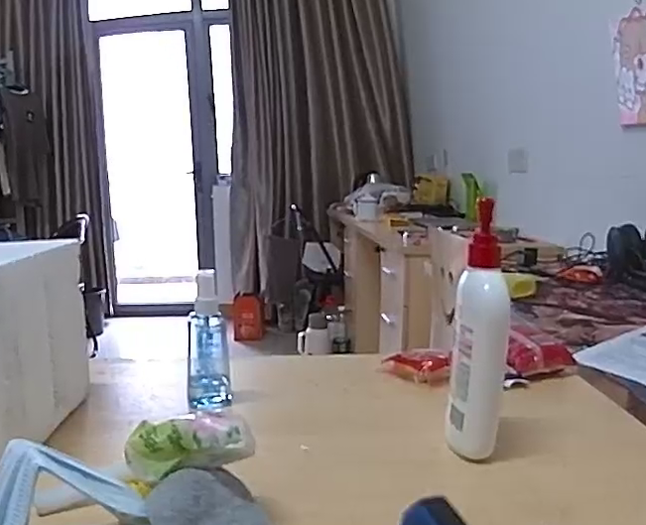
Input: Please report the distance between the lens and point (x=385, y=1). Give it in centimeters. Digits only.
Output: 375.7
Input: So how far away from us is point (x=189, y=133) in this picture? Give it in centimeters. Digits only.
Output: 390.8
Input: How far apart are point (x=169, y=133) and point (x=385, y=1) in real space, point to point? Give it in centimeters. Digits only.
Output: 170.5
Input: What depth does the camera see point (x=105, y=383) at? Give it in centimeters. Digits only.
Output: 61.0
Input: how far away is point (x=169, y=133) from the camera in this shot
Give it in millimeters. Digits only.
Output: 3892
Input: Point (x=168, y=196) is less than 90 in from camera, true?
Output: No.
